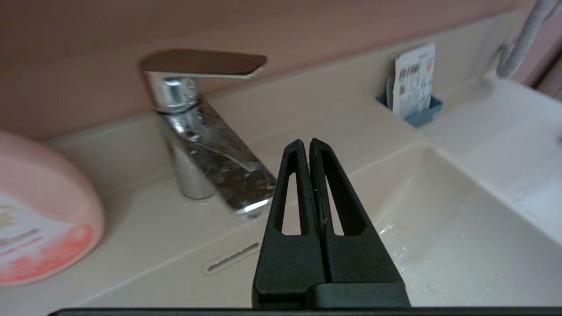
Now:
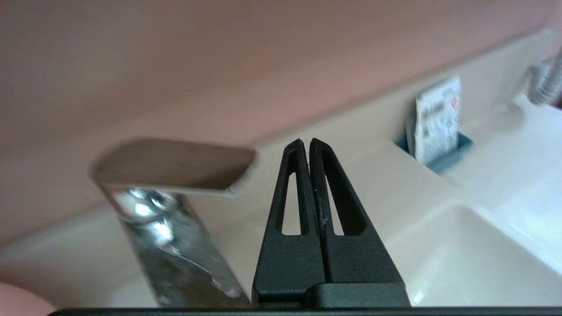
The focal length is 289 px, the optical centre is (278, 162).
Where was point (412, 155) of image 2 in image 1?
[390, 109]
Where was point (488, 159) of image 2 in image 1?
[455, 120]
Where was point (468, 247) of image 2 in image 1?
[428, 182]
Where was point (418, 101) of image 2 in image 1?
[397, 60]
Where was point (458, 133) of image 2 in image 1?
[431, 96]
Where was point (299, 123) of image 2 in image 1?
[293, 67]
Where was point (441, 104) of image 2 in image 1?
[417, 67]
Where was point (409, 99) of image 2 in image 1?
[390, 59]
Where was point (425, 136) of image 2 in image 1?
[401, 93]
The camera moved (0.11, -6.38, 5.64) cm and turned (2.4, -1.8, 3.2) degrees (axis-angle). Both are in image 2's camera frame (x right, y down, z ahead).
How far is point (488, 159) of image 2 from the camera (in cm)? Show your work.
In image 1: (455, 120)
Lens distortion: small
Corrected for the turn = (455, 120) rotated by (-2.4, 1.8, -3.2) degrees = (464, 121)
Shift in y = 121 - 159 = -38 px
Pixels from centre = 121 - 162 = -41 px
Depth = (focal length · move down - pixels from centre · move ahead) / shift = (289 · (-6.38) - (-41) · 5.64) / (-38) = (-1843.82 - (-231.24)) / (-38) = -1612.58 / (-38) = 42.4 cm
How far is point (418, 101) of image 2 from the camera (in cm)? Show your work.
In image 1: (397, 60)
Lens distortion: small
Corrected for the turn = (397, 60) rotated by (-2.4, 1.8, -3.2) degrees = (400, 65)
Shift in y = 65 - 101 = -36 px
Pixels from centre = 65 - 162 = -97 px
Depth = (focal length · move down - pixels from centre · move ahead) / shift = (289 · (-6.38) - (-97) · 5.64) / (-36) = (-1843.82 - (-547.08)) / (-36) = -1296.74 / (-36) = 36.0 cm
